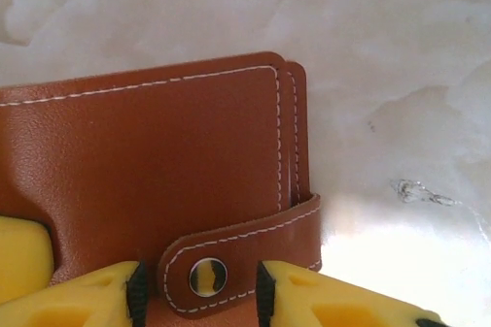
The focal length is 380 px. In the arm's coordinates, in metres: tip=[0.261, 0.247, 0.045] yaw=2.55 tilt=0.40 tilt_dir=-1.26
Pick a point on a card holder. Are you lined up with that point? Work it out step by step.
Card holder: at (141, 150)
Where the gripper would land: (202, 279)
Error right in the image ≈ -0.014 m
Error up in the image ≈ 0.032 m
Image right, in the arm's axes = (cos(yaw), sin(yaw)) = (cos(2.55), sin(2.55)) = (-0.830, 0.558)
Image up, in the arm's axes = (-sin(yaw), cos(yaw)) = (-0.558, -0.830)
Move = error right * image right + error up * image up = -0.014 * (-0.830, 0.558) + 0.032 * (-0.558, -0.830) = (-0.006, -0.034) m
New position = tip + move = (0.261, 0.247) + (-0.006, -0.034) = (0.255, 0.213) m
Length of the move = sqrt((-0.006)^2 + (-0.034)^2) = 0.035 m
Lined up (within 0.02 m)? 0.035 >= 0.02, so no
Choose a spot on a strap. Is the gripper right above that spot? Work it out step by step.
Strap: at (268, 237)
Where the gripper would land: (202, 279)
Error right in the image ≈ 0.014 m
Error up in the image ≈ 0.008 m
Image right, in the arm's axes = (cos(yaw), sin(yaw)) = (cos(2.55), sin(2.55)) = (-0.830, 0.558)
Image up, in the arm's axes = (-sin(yaw), cos(yaw)) = (-0.558, -0.830)
Move = error right * image right + error up * image up = 0.014 * (-0.830, 0.558) + 0.008 * (-0.558, -0.830) = (-0.016, 0.001) m
New position = tip + move = (0.261, 0.247) + (-0.016, 0.001) = (0.245, 0.248) m
Length of the move = sqrt((-0.016)^2 + 0.001^2) = 0.016 m
Lined up (within 0.02 m)? 0.016 < 0.02, so yes
